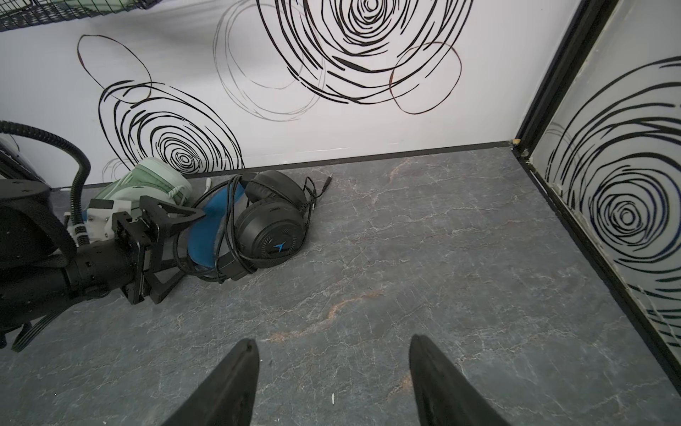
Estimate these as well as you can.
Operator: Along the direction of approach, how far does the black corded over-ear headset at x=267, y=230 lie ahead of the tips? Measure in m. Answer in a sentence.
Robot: The axial distance from the jaws to the black corded over-ear headset at x=267, y=230 is 0.21 m.
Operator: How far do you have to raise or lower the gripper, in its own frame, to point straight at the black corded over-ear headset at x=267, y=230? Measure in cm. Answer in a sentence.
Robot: In gripper coordinates, the vertical correction needed to align with the black corded over-ear headset at x=267, y=230 is 7 cm down.
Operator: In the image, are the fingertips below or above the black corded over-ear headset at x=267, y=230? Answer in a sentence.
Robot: The fingertips appear below the black corded over-ear headset at x=267, y=230 in the image.
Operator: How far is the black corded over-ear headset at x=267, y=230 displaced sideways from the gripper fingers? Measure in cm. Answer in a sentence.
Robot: The TCP must translate sideways to align with the black corded over-ear headset at x=267, y=230, by 8 cm left.
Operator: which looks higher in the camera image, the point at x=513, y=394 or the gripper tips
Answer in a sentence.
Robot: The gripper tips are higher in the camera image.
